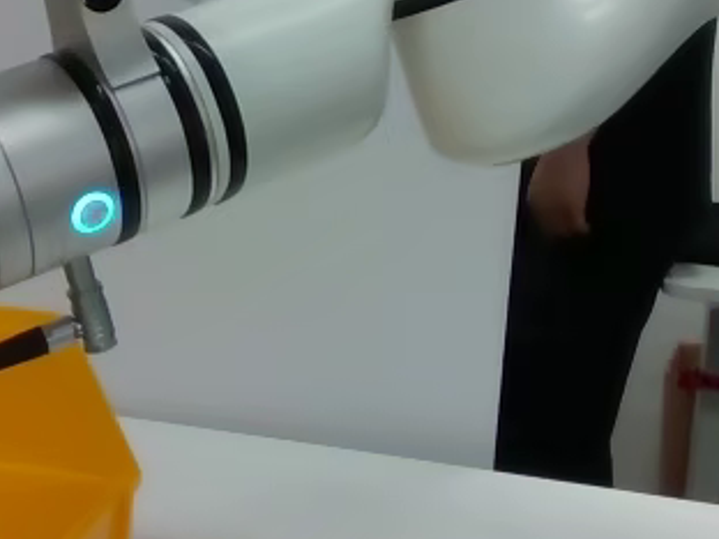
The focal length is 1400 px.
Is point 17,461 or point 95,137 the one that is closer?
point 95,137

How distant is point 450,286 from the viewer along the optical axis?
0.824 m

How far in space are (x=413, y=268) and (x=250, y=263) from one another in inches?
3.79

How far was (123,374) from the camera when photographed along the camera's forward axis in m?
0.849

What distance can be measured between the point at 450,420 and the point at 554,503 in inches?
3.93

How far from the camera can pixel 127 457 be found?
540 millimetres

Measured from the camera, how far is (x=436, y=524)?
707 mm

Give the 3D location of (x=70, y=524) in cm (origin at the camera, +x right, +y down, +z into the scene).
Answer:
(-11.0, 9.7, 53.3)

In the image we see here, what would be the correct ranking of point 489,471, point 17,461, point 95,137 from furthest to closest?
point 489,471 → point 17,461 → point 95,137

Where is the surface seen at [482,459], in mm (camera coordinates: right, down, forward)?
(71, 111, 840)

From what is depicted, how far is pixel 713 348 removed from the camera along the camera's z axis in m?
2.235

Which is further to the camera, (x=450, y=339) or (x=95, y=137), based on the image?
(x=450, y=339)

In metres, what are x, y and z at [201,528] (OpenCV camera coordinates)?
(-0.075, 0.123, 0.672)

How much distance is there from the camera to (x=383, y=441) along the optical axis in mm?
842

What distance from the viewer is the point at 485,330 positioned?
82.8 cm

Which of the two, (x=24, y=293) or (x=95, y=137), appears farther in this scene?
(x=24, y=293)

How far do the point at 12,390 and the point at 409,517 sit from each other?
250 mm

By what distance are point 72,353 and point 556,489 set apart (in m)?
0.343

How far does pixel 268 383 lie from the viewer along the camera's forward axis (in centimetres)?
84.2

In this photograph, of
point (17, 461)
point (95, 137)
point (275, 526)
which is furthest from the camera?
point (275, 526)

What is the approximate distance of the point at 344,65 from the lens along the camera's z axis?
0.429m

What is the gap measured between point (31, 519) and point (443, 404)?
1.142 ft

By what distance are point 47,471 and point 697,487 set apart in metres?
1.887
